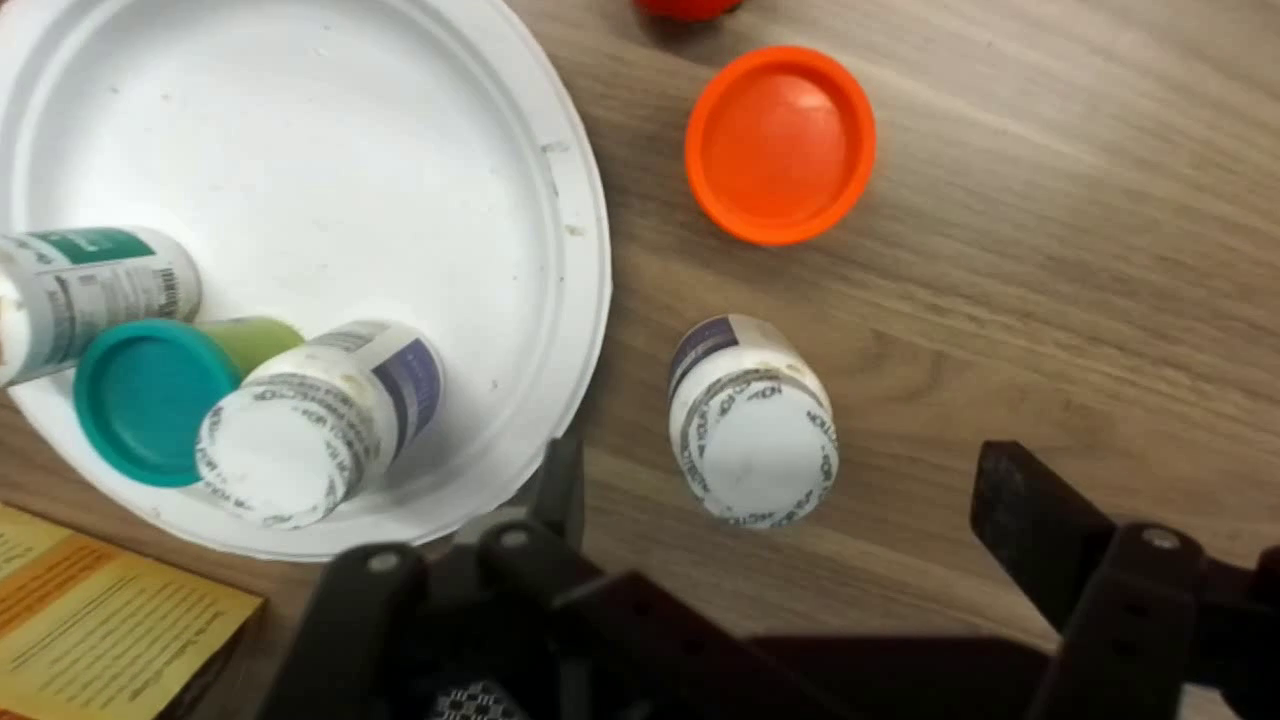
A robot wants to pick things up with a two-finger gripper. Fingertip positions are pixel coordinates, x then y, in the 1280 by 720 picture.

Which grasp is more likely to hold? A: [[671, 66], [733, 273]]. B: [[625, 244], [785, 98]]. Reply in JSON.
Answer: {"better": "A", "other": "finger_hits_object"}

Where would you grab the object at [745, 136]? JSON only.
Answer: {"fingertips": [[731, 29], [797, 266]]}

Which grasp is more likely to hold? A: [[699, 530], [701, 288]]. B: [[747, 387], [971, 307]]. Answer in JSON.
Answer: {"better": "A", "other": "finger_hits_object"}

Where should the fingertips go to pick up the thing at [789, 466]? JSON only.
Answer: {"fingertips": [[638, 448], [854, 375]]}

